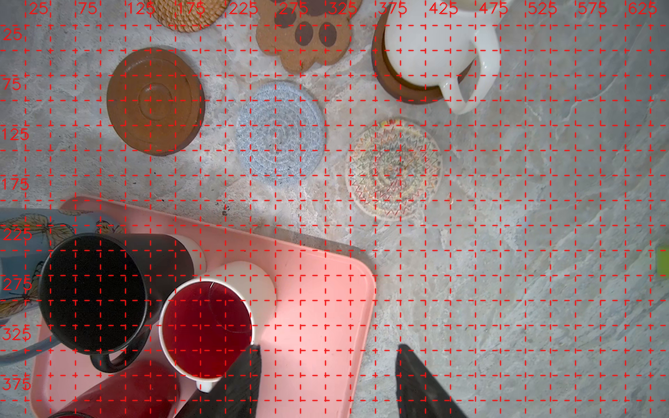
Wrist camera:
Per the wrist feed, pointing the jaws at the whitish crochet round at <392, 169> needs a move up.
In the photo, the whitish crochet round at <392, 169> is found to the right of the gripper.
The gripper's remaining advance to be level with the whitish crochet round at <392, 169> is 19.9 cm.
